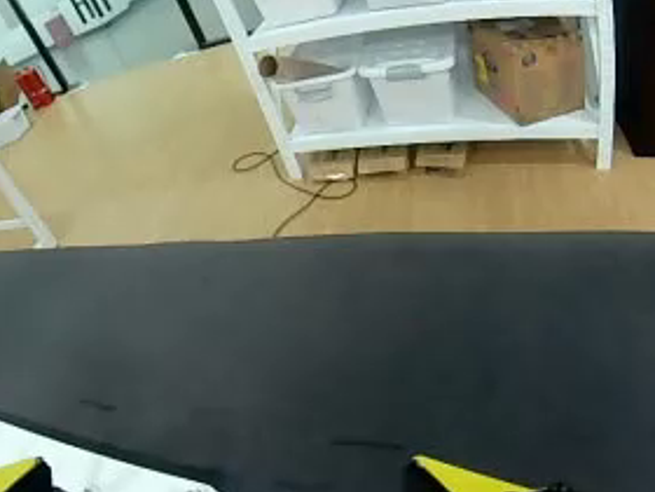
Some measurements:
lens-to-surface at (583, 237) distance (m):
0.341
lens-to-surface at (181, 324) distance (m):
0.388
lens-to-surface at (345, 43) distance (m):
1.544
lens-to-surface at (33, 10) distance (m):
2.913
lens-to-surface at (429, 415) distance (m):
0.278
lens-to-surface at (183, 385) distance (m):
0.342
